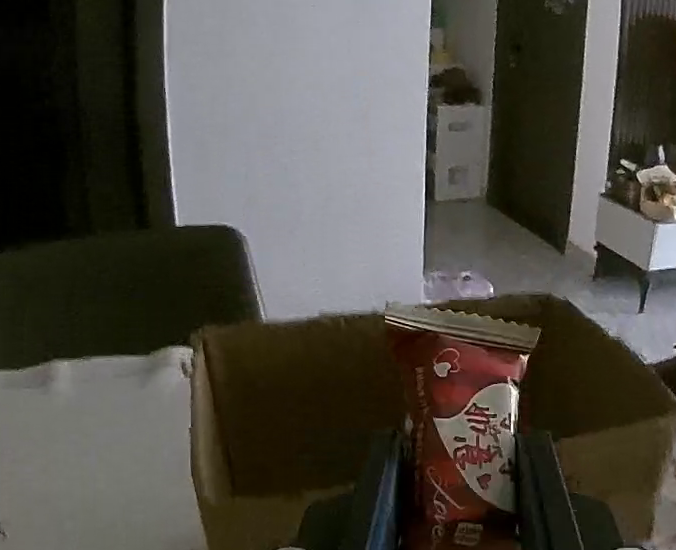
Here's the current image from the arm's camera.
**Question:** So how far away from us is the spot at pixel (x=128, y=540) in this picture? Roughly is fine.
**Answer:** 40 cm

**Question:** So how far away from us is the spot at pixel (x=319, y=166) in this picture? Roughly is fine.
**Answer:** 141 cm

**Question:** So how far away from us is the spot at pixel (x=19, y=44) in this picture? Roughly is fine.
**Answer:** 129 cm

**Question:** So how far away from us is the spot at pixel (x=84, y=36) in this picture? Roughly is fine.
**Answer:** 133 cm

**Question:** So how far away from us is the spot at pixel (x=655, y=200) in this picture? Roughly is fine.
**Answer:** 211 cm

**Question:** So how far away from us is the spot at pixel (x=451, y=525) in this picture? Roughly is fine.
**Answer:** 10 cm

